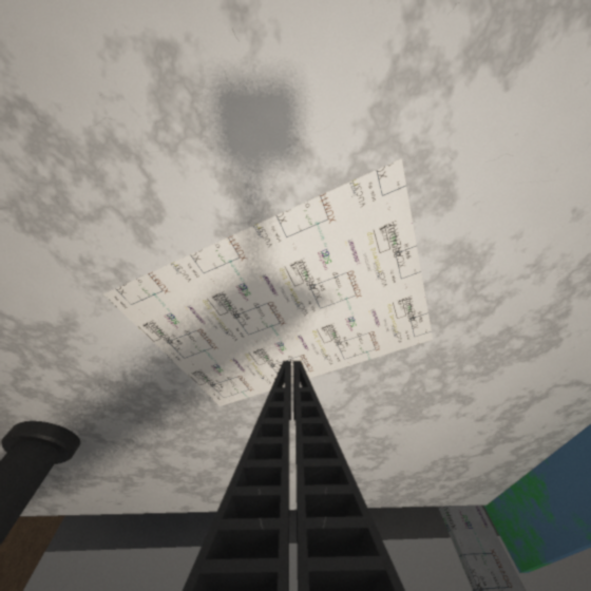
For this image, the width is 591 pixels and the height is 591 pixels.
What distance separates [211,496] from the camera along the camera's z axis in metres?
0.534

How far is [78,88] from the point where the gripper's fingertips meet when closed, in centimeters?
22.7

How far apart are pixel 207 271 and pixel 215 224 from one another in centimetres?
4.8

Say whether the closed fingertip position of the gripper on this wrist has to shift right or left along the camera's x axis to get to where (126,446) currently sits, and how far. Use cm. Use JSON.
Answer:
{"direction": "left", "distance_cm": 27.2}

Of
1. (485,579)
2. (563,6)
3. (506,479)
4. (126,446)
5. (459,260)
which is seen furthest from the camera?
(485,579)

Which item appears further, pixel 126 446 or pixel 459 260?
pixel 126 446

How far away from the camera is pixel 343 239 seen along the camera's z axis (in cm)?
23.1

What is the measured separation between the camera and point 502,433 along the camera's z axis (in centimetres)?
43.9

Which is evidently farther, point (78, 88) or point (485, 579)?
point (485, 579)

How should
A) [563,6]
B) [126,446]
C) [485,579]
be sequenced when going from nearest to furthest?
1. [563,6]
2. [126,446]
3. [485,579]

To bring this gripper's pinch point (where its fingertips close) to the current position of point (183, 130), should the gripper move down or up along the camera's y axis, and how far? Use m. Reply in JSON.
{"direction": "up", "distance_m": 0.161}

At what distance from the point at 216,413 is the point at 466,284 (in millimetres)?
361

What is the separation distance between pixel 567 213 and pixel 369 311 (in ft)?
0.629

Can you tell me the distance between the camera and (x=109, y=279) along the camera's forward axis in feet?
0.800

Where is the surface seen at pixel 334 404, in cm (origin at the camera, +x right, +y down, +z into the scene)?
(5.6, 15.9, 37.2)

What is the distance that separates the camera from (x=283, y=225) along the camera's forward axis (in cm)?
22.2

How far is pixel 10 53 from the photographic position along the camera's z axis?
0.511 ft

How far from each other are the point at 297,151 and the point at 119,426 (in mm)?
444

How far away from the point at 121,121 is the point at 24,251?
0.499ft

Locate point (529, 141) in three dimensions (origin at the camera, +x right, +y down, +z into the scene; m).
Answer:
(0.178, -0.117, 0.194)

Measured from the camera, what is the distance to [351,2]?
150mm

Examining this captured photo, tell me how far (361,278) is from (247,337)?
0.467 feet

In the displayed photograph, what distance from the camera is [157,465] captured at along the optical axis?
451mm

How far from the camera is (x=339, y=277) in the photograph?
25.3cm

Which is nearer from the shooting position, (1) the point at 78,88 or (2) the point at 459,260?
(1) the point at 78,88

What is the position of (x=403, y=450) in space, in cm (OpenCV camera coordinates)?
(19.4, 27.8, 45.8)

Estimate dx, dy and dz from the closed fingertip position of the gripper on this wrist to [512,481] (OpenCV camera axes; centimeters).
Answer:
(47.8, 36.5, 40.3)
